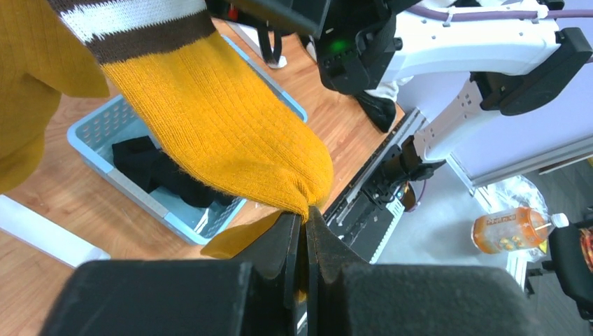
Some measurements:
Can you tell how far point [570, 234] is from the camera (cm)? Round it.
Point [570, 234] has a depth from the camera of 201 cm.
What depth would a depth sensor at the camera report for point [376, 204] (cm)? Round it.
As far as I can tell, point [376, 204] is 66 cm from the camera.
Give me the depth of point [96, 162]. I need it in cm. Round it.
The range from the camera to point [96, 162] is 34 cm.
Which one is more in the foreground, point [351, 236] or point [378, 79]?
In the comparison between point [351, 236] and point [378, 79], the closer to the camera is point [378, 79].
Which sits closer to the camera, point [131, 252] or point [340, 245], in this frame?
Of point [131, 252] and point [340, 245], the camera is closer to point [340, 245].
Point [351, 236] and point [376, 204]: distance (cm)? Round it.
Going straight from point [351, 236] to point [376, 204] covers 11 cm.
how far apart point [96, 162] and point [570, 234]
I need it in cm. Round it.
The actual distance between point [96, 162] and point [570, 234] is close to 268 cm.
